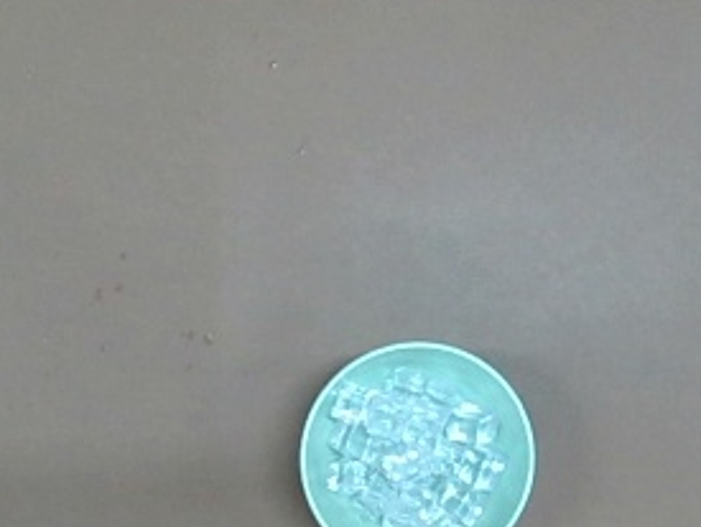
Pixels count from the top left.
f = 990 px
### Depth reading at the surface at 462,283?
About 61.3 cm.

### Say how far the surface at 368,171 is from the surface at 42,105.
About 20.2 cm.

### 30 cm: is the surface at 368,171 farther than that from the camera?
Yes.

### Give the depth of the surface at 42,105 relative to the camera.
About 62.6 cm.

